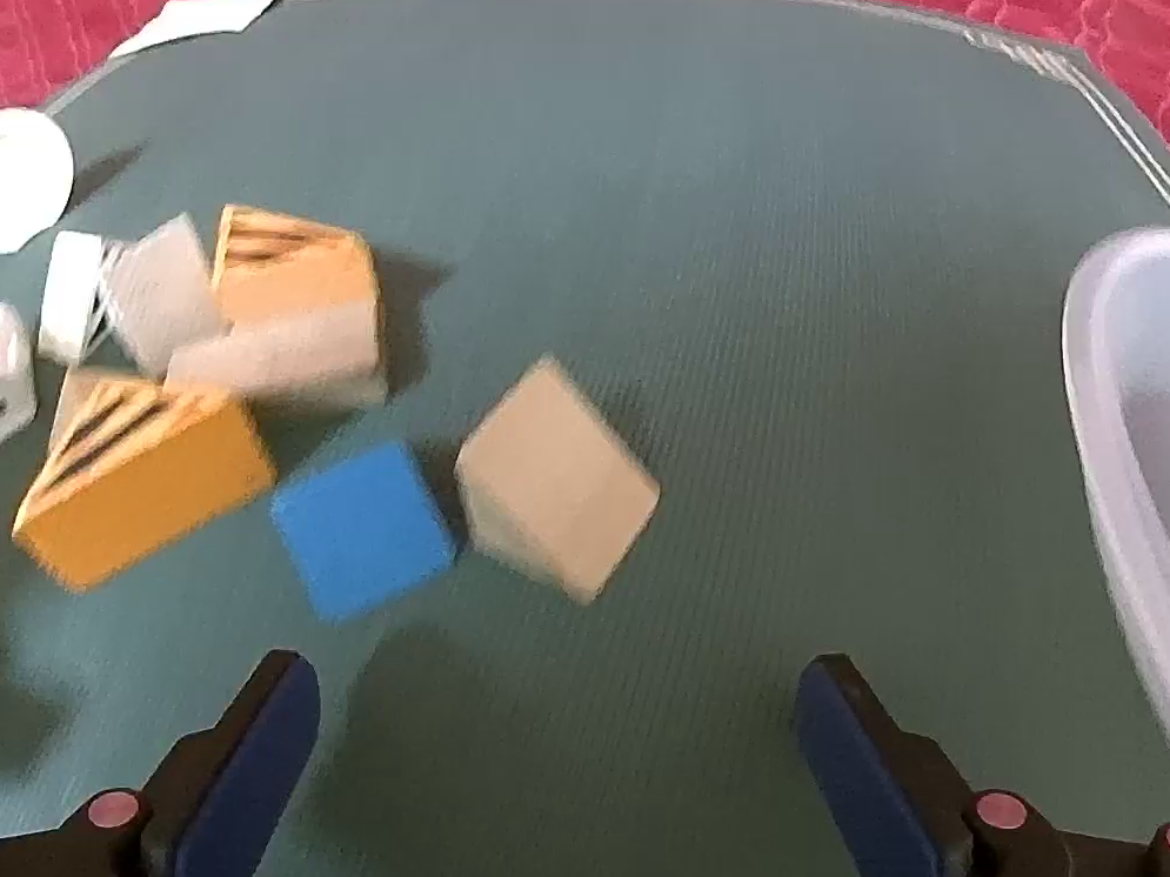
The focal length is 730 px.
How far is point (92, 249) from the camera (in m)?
0.191
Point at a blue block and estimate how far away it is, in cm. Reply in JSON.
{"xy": [365, 529], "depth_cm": 13.8}
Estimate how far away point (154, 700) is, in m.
0.128
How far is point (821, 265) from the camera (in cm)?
20.3
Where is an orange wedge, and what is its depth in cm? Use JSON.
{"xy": [139, 480], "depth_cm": 13.8}
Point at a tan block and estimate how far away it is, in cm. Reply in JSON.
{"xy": [556, 480], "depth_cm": 13.6}
